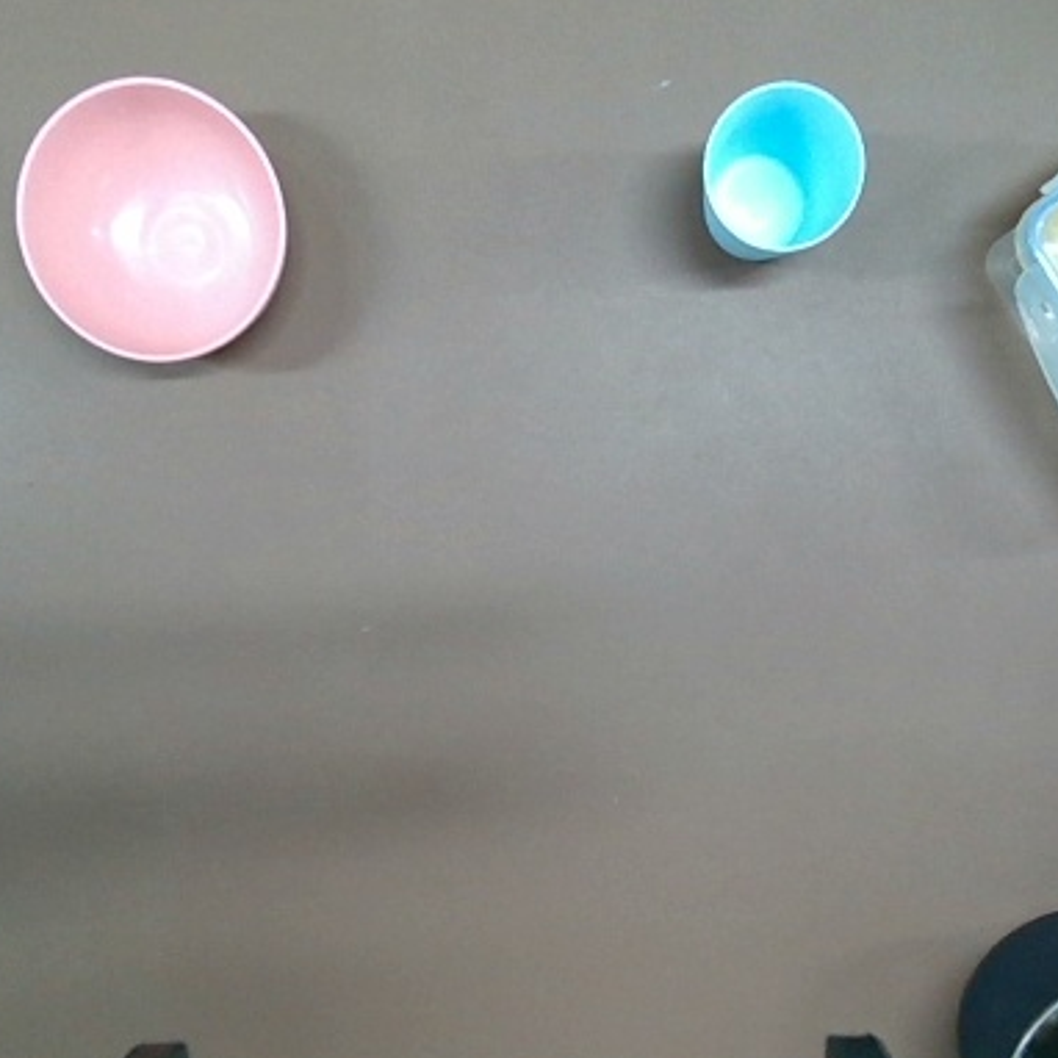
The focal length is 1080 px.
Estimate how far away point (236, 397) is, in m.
0.593
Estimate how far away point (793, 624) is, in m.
0.619
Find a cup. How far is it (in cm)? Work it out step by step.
Pixel: (785, 164)
Edges: (785, 81), (785, 253)
Size in pixels = 253 - 81 = 172 px
Real size: about 8.5 cm
Distance from the camera = focal length * real size / size in pixels = 1080 * 8.5 / 172 = 53.4 cm
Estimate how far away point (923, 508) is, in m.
0.607
